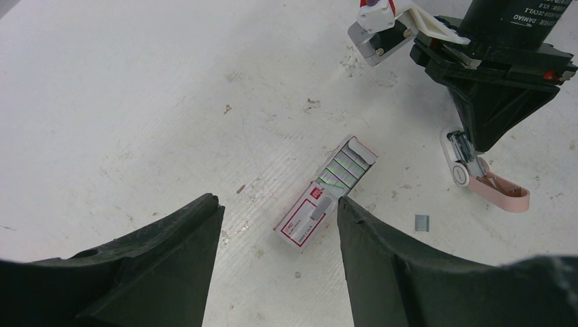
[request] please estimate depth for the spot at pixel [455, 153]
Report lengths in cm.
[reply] around 31.9 centimetres
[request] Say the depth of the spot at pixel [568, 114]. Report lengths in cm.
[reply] around 33.2 centimetres
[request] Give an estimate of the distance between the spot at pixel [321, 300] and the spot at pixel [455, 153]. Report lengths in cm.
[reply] around 21.4 centimetres
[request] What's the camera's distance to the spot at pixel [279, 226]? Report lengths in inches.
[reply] around 11.9 inches
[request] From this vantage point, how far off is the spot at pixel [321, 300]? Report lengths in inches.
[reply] around 12.2 inches
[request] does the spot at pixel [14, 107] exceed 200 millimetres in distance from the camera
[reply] yes
